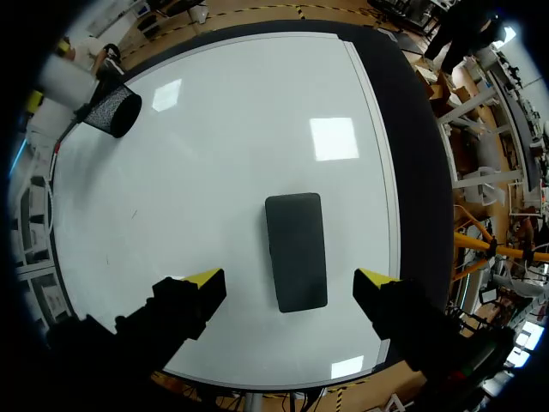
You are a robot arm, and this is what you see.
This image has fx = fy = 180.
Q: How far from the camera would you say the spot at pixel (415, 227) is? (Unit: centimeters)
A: Roughly 19.4 cm.
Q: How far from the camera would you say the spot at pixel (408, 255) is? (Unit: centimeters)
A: Roughly 19.3 cm.
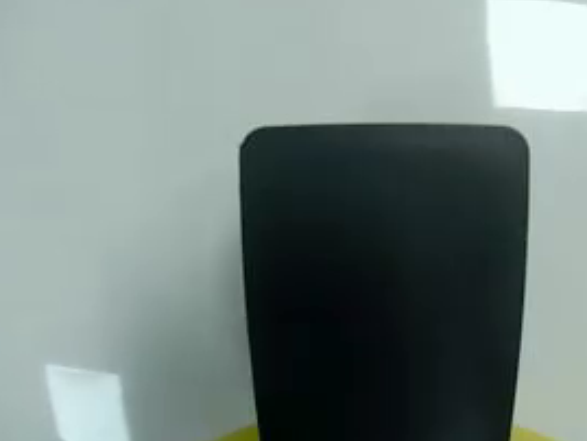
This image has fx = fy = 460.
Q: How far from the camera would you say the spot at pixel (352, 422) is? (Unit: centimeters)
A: Roughly 7.0 cm.
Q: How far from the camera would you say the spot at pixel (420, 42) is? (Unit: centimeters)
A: Roughly 11.1 cm.
